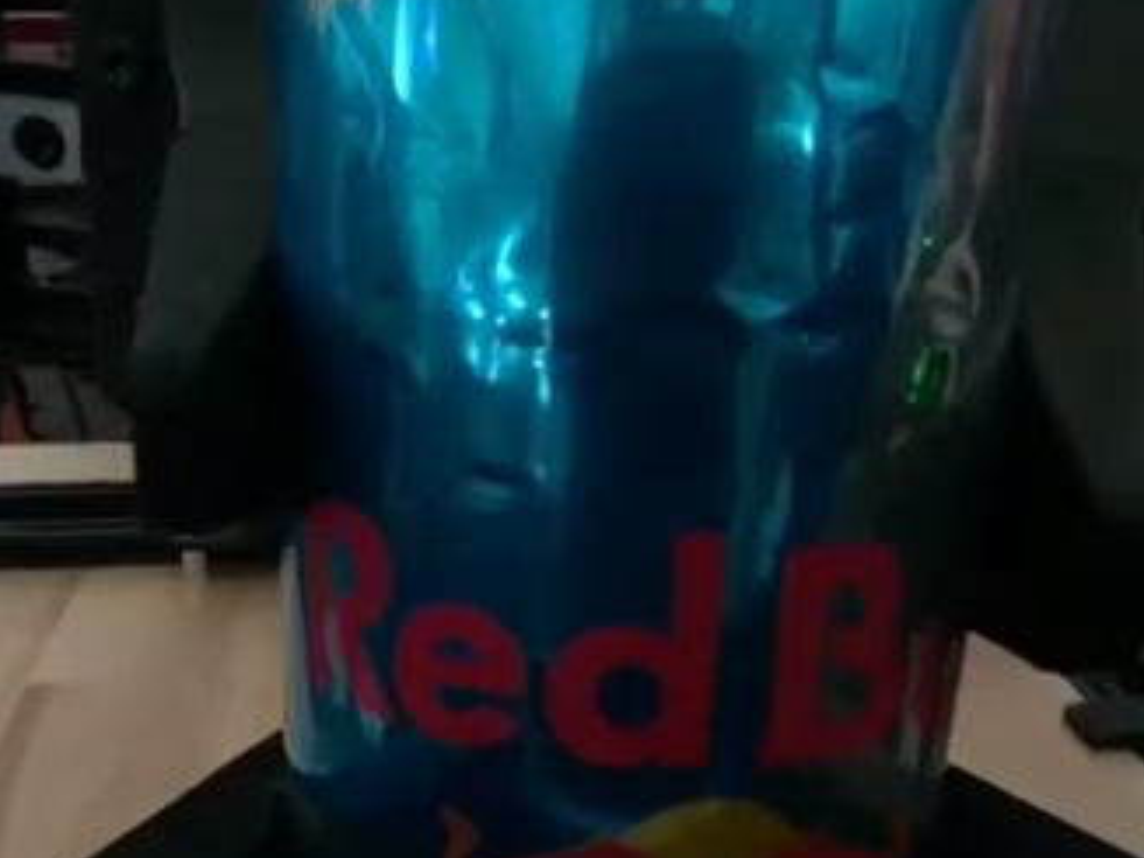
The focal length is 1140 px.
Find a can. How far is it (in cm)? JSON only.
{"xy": [648, 159], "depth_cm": 6.4}
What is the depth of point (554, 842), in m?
0.073
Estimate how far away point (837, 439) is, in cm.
6.9
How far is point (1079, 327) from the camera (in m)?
0.081
